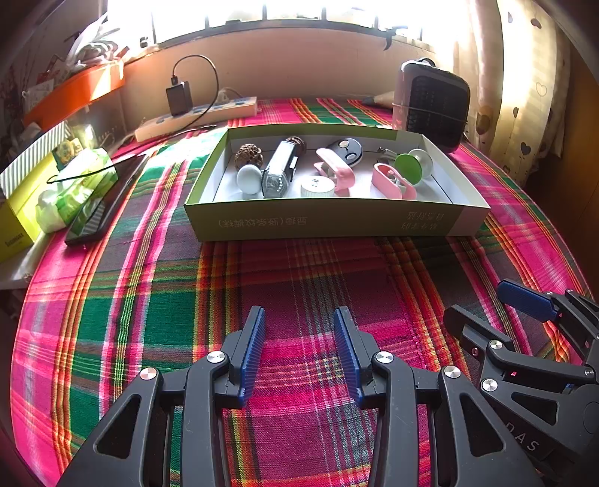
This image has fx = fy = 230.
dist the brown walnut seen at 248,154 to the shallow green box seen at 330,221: 0.11 m
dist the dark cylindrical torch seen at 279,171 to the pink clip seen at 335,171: 0.05 m
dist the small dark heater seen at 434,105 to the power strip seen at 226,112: 0.34 m
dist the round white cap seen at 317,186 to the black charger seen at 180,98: 0.37 m
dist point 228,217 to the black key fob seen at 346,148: 0.15 m
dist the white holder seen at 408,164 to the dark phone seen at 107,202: 0.34 m
